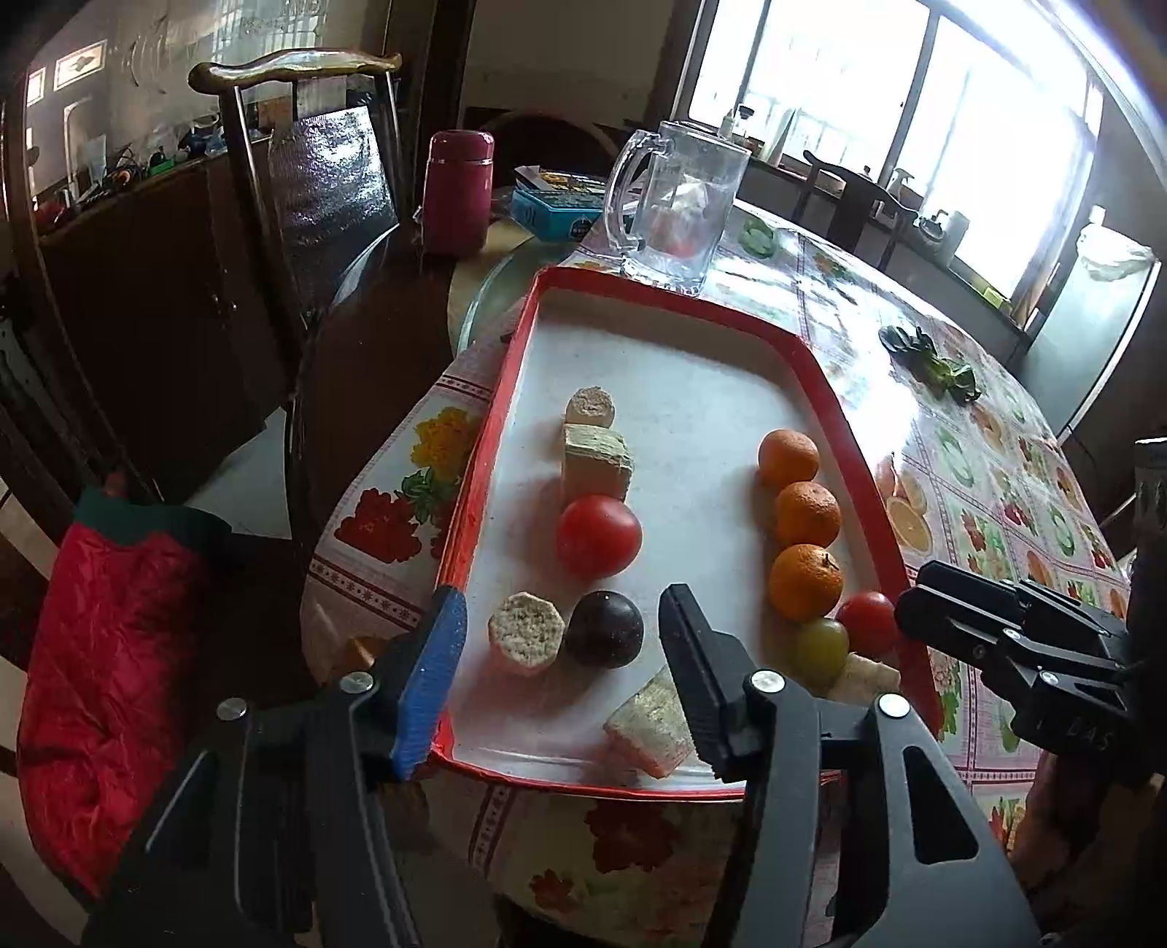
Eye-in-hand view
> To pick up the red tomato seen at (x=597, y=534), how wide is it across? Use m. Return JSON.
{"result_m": 0.033}
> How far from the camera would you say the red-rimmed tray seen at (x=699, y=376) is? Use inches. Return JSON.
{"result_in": 11.2}
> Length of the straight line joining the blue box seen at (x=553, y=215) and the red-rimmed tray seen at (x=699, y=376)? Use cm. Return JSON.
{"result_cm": 23.5}
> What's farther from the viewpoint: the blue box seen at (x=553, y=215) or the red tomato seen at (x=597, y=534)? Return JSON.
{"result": "blue box"}
